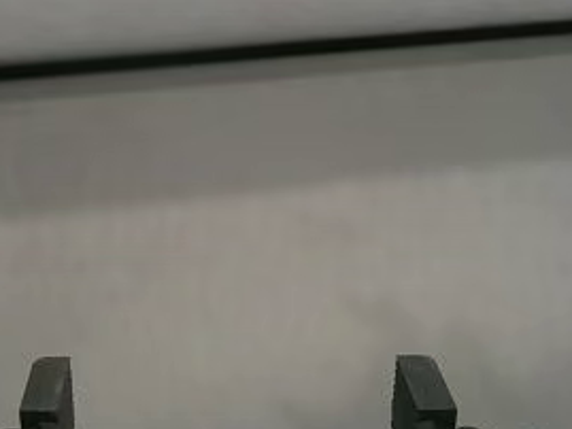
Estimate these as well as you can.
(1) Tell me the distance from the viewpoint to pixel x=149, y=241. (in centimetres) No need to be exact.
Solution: 58 cm
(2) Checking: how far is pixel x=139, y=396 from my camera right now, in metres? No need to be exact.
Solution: 0.63 m
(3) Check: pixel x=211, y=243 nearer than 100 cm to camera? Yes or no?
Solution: yes
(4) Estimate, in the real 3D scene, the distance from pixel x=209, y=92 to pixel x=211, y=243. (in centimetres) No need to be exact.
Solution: 11 cm
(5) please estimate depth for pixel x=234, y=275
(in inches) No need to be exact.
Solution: 24 in
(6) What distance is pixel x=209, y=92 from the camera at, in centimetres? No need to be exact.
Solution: 56 cm
